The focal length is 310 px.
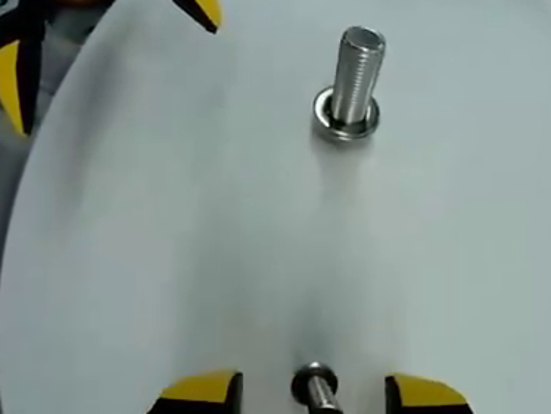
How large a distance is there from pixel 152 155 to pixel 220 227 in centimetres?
6.5

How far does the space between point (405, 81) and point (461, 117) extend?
1.74 inches

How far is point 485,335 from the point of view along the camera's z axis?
0.125 meters

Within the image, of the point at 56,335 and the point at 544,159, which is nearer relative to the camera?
the point at 56,335

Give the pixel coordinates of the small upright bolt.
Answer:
[321,395]

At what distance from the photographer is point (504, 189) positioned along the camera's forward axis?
0.505 ft

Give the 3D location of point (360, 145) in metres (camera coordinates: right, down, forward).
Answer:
(0.047, -0.035, 0.168)

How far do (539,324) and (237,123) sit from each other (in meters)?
0.215

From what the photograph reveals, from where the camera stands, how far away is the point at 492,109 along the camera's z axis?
0.580ft

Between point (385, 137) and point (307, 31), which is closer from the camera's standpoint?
point (385, 137)

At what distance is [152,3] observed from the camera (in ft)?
0.817

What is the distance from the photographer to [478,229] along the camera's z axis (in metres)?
0.146

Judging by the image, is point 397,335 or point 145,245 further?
point 145,245

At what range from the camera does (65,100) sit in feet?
0.677

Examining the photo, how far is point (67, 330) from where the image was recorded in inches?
5.50

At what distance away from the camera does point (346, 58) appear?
12.1 cm

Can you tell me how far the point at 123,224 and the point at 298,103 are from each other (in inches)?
4.82

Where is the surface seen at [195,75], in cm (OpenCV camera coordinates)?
(-5.6, -9.1, 19.7)
